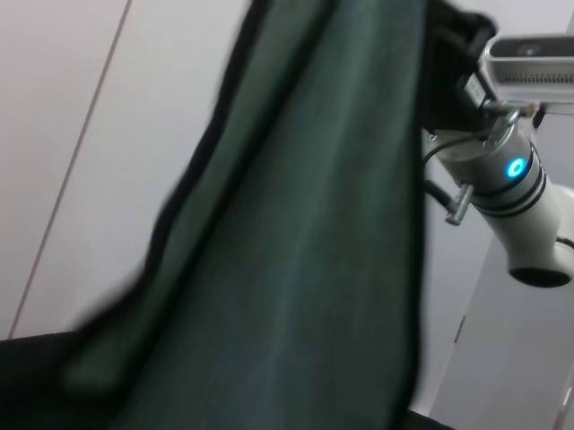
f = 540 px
Looking at this photo, what's the depth of pixel (82, 312) in cm?
It's roughly 64.6 centimetres from the lens.
Which is nearer in depth, pixel (530, 356) or pixel (160, 39)?
Pixel (160, 39) is the nearer one.
So how far is pixel (533, 330) from pixel (85, 54) in cm?
I get 94.4 centimetres.
Between pixel (85, 54) and pixel (536, 353), which is further from where the shot was taken?
Pixel (536, 353) is more distant.
is pixel (44, 46) more distant from the lens than pixel (533, 330)
No.
How far is pixel (82, 312) located from pixel (536, 353) in cm?
Around 85.6 centimetres.
